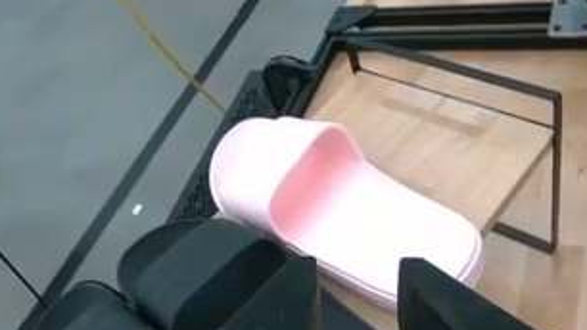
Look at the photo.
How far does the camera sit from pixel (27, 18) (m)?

3.311

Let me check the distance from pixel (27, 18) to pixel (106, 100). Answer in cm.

111.7

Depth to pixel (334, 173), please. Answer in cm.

46.5

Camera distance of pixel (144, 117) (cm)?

238.8

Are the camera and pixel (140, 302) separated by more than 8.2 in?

yep

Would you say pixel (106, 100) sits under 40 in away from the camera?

nope

